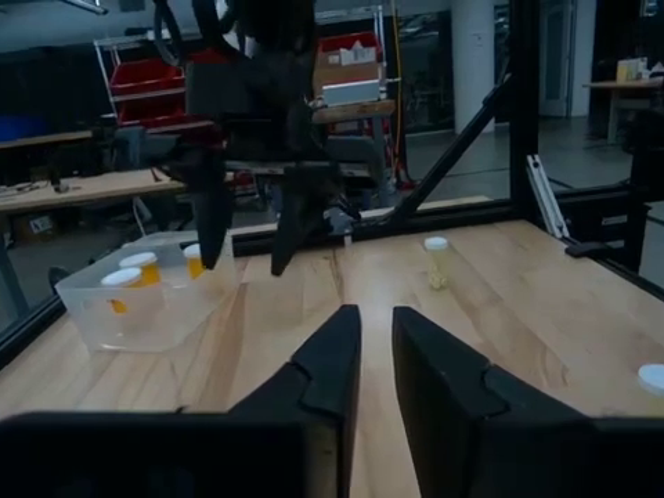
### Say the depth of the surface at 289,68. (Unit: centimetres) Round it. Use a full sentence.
Looking through the camera, the surface at 289,68 is about 31 centimetres away.

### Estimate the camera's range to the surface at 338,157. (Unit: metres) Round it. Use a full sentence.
Seen from the camera, the surface at 338,157 lies at a depth of 0.31 metres.

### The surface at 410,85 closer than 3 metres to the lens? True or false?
false

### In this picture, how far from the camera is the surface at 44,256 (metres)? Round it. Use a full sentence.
Along the camera's viewing axis, the surface at 44,256 is 4.01 metres out.

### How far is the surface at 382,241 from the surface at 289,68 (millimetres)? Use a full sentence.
The distance separating the surface at 382,241 and the surface at 289,68 is roughly 463 millimetres.

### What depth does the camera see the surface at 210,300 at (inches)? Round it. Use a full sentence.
The estimated depth of the surface at 210,300 from the camera is 22 inches.

